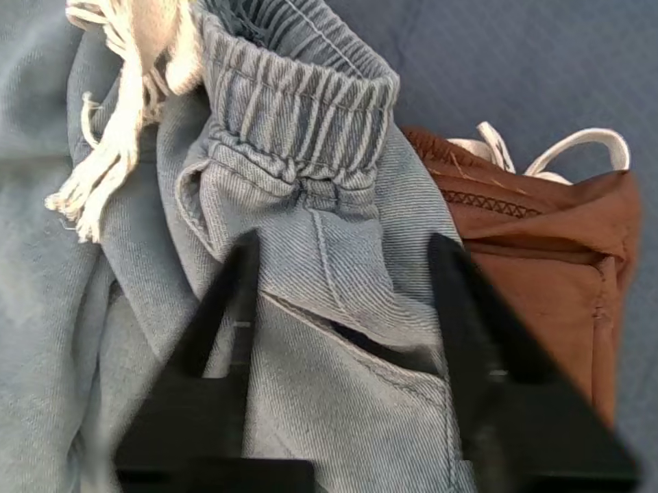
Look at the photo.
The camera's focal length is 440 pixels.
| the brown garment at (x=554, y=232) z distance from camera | 0.173 meters |
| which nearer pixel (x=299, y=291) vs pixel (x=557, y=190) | pixel (x=299, y=291) |
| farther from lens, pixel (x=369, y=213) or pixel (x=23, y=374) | pixel (x=23, y=374) |
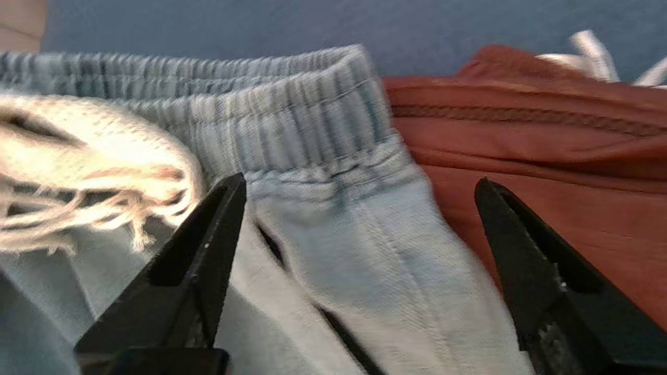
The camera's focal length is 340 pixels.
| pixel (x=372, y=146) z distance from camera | 0.155 meters |
